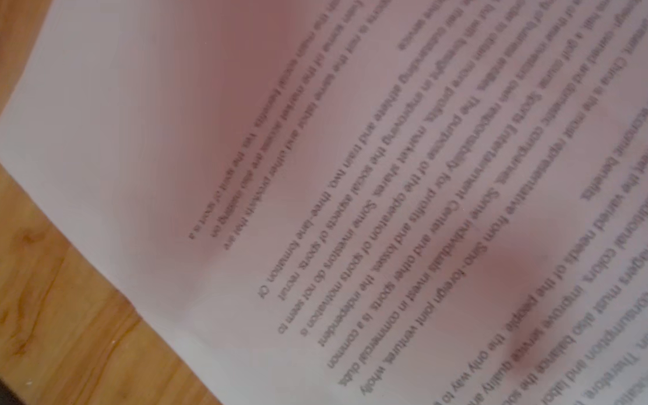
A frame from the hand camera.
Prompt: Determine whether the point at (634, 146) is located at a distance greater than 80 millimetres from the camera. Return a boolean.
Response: True

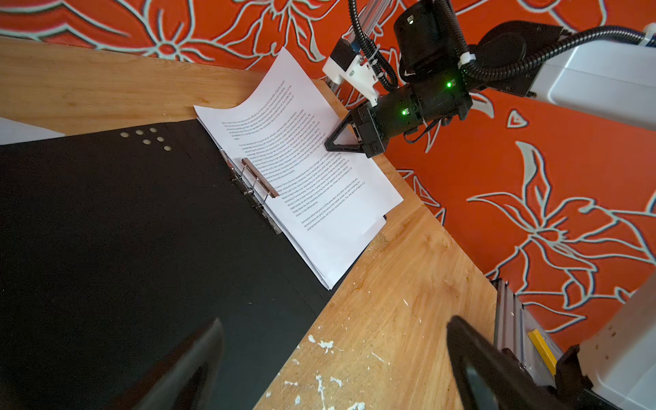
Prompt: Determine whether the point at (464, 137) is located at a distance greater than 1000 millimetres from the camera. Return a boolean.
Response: False

